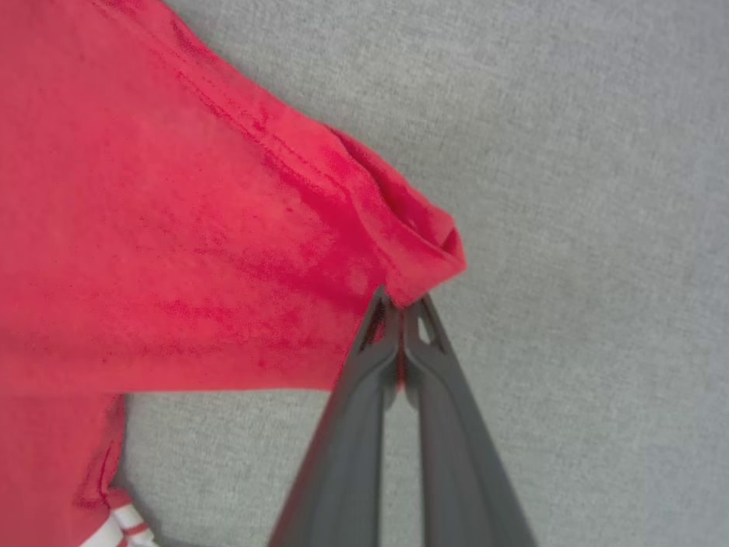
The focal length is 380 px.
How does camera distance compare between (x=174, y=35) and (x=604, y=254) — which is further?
(x=604, y=254)

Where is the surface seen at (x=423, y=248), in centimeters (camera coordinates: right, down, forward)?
(2.2, -1.0, 14.4)

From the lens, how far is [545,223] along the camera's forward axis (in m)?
0.166

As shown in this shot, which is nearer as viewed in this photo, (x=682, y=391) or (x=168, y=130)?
(x=168, y=130)

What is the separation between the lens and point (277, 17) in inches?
6.01

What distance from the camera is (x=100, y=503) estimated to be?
0.553ft

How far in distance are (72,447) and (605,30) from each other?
0.970 feet

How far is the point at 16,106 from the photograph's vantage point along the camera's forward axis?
0.148m

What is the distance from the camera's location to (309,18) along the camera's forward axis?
153 mm

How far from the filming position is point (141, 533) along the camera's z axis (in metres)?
0.171

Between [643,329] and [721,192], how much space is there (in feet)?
0.256

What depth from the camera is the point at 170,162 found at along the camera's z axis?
0.505 ft

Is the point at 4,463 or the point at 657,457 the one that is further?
the point at 657,457

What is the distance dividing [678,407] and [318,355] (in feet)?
0.619

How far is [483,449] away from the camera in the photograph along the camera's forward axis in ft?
0.194

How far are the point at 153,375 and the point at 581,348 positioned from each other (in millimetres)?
192

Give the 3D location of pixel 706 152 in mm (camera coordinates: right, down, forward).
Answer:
(166, -59, 167)

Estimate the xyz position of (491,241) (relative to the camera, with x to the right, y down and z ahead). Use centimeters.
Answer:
(5.6, -1.4, 16.5)

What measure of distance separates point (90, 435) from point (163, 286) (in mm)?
72

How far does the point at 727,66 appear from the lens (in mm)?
166

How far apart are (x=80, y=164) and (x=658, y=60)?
0.833ft
